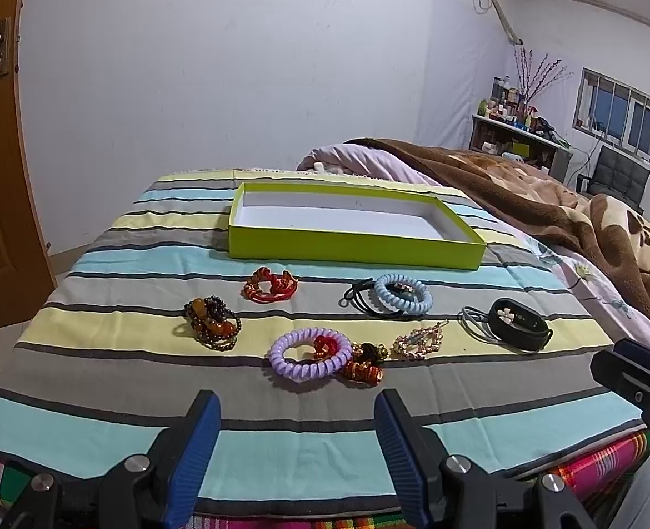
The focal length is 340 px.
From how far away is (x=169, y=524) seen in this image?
0.053 m

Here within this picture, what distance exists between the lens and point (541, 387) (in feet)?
0.712

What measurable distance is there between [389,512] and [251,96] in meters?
1.499

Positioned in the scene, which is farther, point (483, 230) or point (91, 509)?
point (483, 230)

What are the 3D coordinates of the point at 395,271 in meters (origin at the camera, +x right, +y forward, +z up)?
(0.071, 0.339, -0.006)

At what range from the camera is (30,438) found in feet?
0.400

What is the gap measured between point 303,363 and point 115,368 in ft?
0.416

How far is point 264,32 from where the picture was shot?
3.932 ft

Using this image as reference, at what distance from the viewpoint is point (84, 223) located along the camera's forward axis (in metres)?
1.136

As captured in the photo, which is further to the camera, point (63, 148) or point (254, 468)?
point (63, 148)

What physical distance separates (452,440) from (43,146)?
1.445 m

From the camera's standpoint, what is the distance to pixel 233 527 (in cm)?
11.7

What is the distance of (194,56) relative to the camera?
43.11 inches

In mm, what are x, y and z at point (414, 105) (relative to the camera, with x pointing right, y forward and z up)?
(553, 1883, 974)

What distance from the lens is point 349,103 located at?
5.320 ft

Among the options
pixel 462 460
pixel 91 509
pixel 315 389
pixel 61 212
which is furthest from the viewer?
pixel 61 212

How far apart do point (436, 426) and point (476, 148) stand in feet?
8.647

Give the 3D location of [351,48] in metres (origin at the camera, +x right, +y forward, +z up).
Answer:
(0.156, 1.463, 1.088)

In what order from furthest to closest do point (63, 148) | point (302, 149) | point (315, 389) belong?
point (302, 149), point (63, 148), point (315, 389)

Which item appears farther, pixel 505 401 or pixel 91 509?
pixel 505 401

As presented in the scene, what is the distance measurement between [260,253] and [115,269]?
145 mm

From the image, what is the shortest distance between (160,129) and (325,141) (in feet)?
2.652

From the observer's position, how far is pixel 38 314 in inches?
8.50
